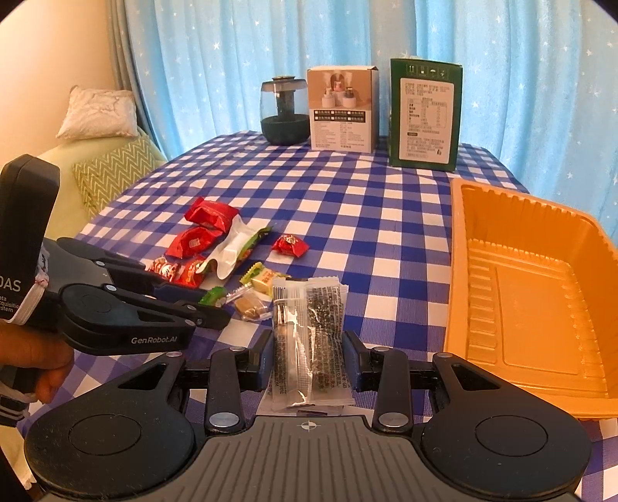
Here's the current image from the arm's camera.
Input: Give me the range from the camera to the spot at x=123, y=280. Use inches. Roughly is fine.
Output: 8 inches
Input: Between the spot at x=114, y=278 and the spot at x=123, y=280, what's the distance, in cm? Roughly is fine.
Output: 1 centimeter
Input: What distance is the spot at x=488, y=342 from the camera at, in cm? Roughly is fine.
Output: 21 centimeters
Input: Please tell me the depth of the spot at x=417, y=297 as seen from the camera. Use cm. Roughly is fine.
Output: 26 centimeters
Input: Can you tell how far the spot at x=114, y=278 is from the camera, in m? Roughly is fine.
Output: 0.18 meters
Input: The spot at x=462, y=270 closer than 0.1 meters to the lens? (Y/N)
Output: N
